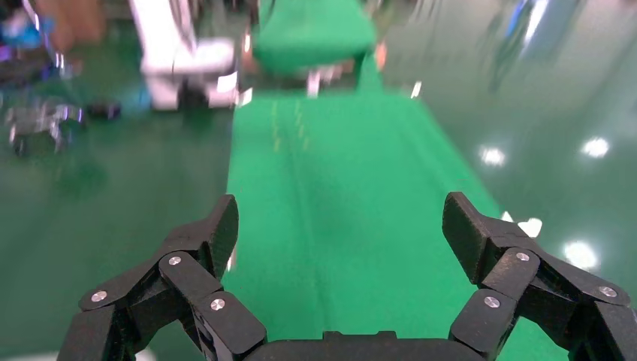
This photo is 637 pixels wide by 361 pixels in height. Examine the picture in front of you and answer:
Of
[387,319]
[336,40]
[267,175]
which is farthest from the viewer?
[336,40]

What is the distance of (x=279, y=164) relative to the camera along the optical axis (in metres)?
0.779

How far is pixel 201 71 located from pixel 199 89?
0.111 m

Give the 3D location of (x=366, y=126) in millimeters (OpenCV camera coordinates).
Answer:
(125, -156, 890)

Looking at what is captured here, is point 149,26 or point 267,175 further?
point 149,26

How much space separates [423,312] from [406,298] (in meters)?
0.032

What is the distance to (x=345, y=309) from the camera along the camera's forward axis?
523 mm

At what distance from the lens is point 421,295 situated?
53.6 cm

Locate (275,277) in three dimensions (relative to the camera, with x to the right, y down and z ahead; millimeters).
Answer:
(-78, 160, 563)

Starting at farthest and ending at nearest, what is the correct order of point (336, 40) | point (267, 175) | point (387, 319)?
point (336, 40), point (267, 175), point (387, 319)

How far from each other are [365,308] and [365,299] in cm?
1.5

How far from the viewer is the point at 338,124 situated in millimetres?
900

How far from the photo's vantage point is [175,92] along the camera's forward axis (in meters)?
1.994

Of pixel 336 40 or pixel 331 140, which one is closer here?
pixel 331 140

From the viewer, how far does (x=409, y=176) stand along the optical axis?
74.4 centimetres

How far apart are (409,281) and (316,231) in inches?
7.57

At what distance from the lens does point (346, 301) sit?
532 millimetres

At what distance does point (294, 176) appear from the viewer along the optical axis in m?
0.746

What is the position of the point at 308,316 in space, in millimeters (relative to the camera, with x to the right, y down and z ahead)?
(-19, 208, 516)

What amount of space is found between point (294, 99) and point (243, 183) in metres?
0.390

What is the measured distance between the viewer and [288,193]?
706 millimetres

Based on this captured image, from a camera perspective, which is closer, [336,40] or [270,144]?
[270,144]

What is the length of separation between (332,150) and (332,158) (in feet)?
0.093
